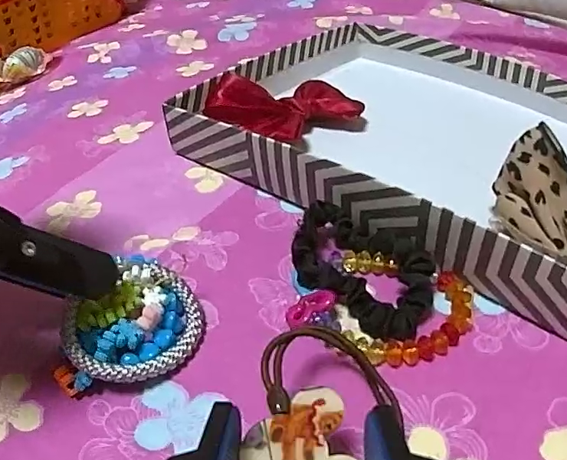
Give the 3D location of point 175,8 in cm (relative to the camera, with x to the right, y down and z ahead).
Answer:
(-17.4, -36.5, 68.8)

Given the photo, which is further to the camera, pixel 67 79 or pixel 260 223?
pixel 67 79

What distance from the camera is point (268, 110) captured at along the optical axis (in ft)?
0.979

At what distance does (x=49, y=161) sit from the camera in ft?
1.059

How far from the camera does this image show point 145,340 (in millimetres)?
173

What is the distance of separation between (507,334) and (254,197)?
15.1cm

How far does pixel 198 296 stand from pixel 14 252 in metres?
0.089

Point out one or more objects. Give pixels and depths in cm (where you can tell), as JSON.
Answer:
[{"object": "cartoon charm", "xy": [303, 448], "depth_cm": 11.0}, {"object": "orange bead bracelet", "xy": [418, 340]}, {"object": "black scrunchie", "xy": [372, 272]}, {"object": "red bow", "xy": [288, 111], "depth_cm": 29.6}, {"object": "striped box", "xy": [472, 249], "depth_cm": 18.1}, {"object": "leopard bow", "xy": [548, 203], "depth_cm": 19.1}]

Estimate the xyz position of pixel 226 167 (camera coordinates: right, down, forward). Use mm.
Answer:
(-33, -37, 272)

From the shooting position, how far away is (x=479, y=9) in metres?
0.578

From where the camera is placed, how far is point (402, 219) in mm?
199

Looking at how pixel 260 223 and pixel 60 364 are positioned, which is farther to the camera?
pixel 260 223

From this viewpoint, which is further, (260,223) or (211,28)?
(211,28)

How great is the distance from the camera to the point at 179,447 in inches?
5.87

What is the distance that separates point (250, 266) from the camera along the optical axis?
0.217 m

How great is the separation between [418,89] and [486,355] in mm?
256

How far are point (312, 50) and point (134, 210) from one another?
0.207 meters

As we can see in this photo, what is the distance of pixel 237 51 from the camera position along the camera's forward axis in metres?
0.467
